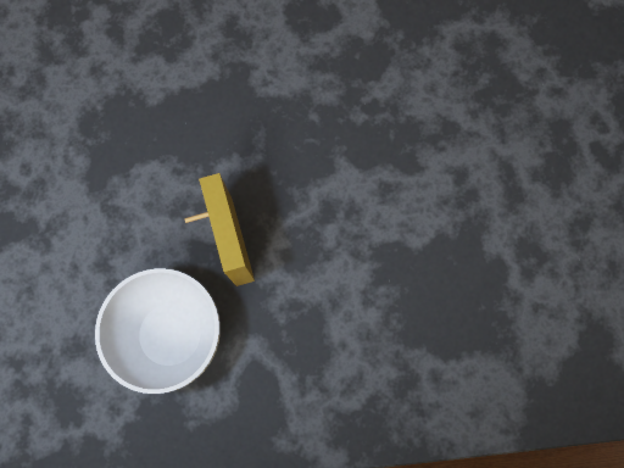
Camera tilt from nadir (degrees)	13 deg
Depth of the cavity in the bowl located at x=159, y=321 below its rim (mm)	59 millimetres
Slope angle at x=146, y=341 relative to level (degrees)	1 deg
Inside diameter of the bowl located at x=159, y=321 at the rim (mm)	122 millimetres
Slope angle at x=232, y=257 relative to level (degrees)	0 deg
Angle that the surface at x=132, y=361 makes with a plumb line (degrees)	35 deg
